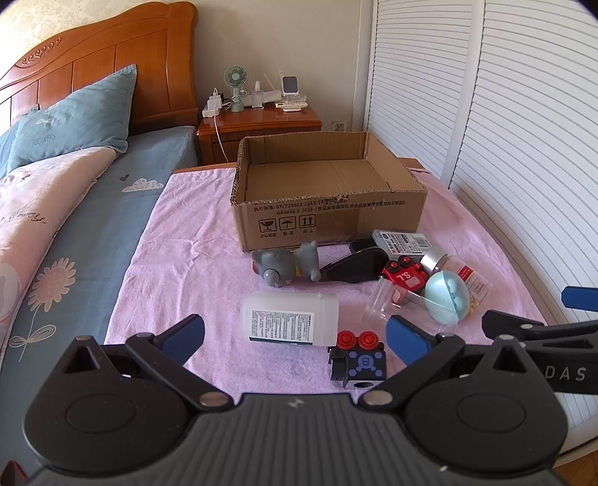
How far from the camera would you say the cardboard box located at (329, 209) is? I need it in millimeters.
329 mm

Give the 3D distance separating the pink cloth located at (187, 269) and the white bottle located at (290, 318). I need it in millimeters.
181 mm

From where the camera sits, does the white bottle located at (290, 318) lie nearer than the pink cloth located at (187, 269)? (Y/N)
Y

Distance from camera to point (284, 325): does it exceed 340 mm? (Y/N)
N

How far does the camera sit from point (129, 269)? I need it in millimeters.
339 mm

Depth estimate for point (122, 256), please. I need it in millimeters.
478 mm

Which one is closer to the lens, point (180, 34) or point (306, 72), in this image?
point (180, 34)

Does the camera see point (84, 185) from a shorter distance than point (294, 316)? (Y/N)
N

